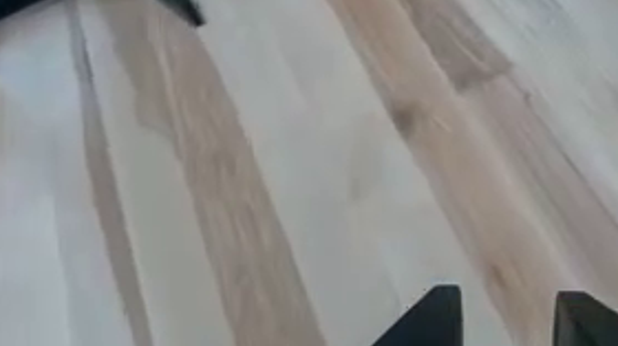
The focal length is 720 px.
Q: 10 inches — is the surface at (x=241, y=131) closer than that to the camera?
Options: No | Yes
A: No
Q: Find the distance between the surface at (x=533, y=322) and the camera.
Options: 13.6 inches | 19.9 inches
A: 13.6 inches
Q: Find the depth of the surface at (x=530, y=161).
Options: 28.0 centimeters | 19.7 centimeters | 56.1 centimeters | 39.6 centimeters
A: 39.6 centimeters
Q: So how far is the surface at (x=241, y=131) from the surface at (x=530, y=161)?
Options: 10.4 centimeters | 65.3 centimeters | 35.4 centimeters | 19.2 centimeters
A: 19.2 centimeters
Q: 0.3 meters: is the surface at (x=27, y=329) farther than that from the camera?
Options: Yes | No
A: Yes
